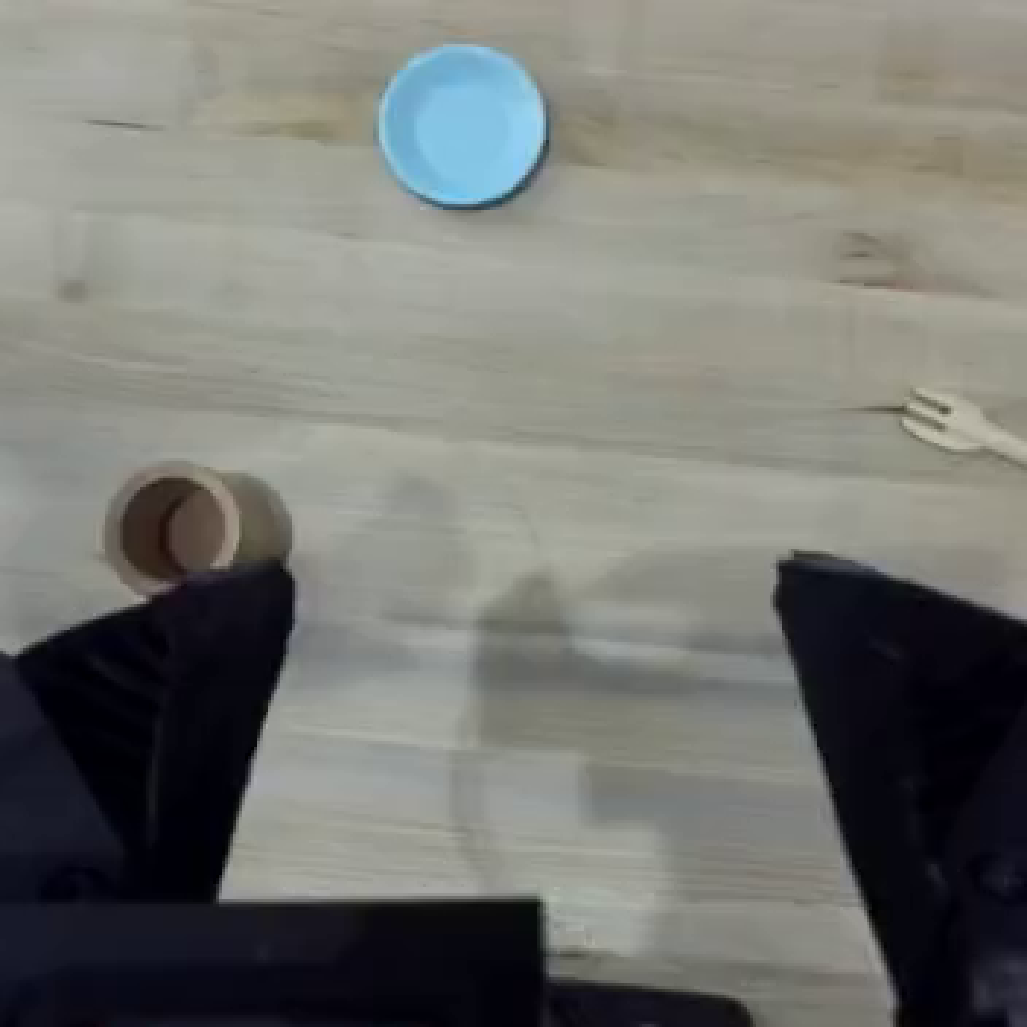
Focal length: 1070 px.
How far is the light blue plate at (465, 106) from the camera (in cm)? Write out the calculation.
Actual size ≈ 7.7 cm
Edge pixels: (380, 125), (544, 125)
Apparent size = 544 − 380 = 164 px
Distance = focal length × actual size / apparent size = 1070 × 7.7 / 164 = 50.2 cm
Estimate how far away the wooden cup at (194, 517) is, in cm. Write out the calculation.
Actual size ≈ 7.5 cm
Edge pixels: (103, 543), (274, 496)
Apparent size = √((274 − 103)² + (543 − 496)²) = 177 px
Distance = focal length × actual size / apparent size = 1070 × 7.5 / 177 = 45.3 cm
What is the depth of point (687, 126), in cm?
51.5
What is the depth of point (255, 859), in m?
0.491
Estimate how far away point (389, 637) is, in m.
0.498
